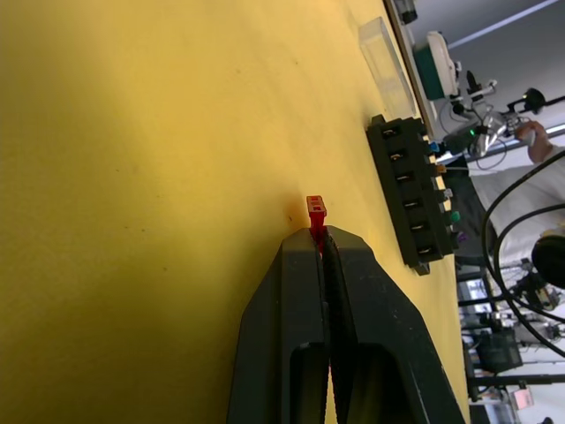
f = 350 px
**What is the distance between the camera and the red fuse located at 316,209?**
About 9.9 cm

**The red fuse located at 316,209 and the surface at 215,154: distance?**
About 3.2 cm

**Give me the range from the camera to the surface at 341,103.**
About 19.7 cm

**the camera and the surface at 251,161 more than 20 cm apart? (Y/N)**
N

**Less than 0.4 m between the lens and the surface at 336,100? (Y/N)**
Y

